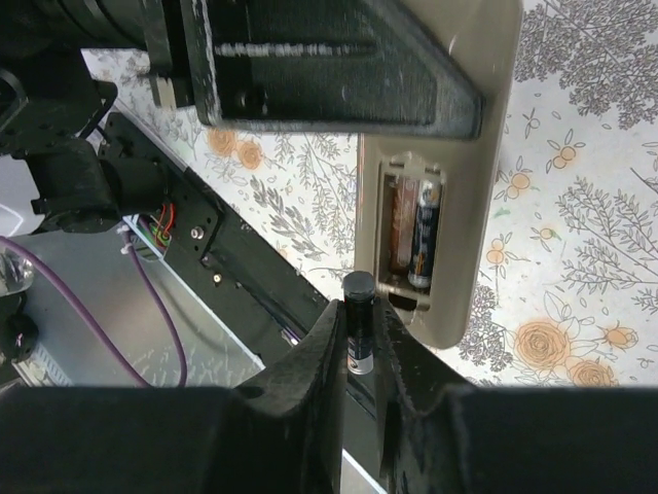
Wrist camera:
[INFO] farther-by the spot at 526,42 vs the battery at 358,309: 0.160 m.
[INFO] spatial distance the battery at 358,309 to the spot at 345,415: 0.339 m.
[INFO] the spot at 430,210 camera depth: 0.150 m.
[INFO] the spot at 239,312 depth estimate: 0.497 m.
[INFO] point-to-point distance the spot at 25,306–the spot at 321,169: 0.633 m.
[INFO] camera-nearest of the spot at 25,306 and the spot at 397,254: The spot at 397,254.
